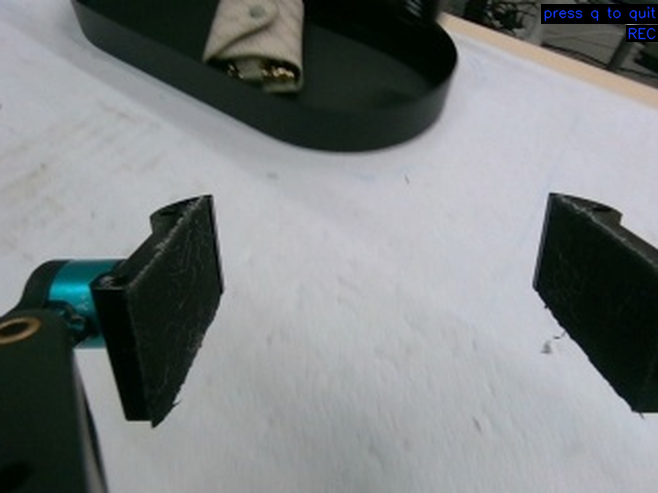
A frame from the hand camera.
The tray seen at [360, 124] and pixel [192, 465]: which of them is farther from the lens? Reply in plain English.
The tray seen at [360, 124] is the farther one.
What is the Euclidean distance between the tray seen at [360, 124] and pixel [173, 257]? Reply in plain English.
Estimated: 0.184 metres.
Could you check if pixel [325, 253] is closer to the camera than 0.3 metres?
yes
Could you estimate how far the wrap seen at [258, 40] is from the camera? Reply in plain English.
Roughly 0.285 metres from the viewpoint.
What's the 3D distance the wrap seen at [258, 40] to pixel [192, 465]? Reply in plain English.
Best guess: 0.245 metres.
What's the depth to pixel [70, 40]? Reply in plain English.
Somewhere near 0.322 metres.
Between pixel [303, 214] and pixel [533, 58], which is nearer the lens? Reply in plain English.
Pixel [303, 214], it seems.
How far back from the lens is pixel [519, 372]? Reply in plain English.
Approximately 0.181 metres.
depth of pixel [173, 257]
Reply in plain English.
Estimated at 0.083 metres.
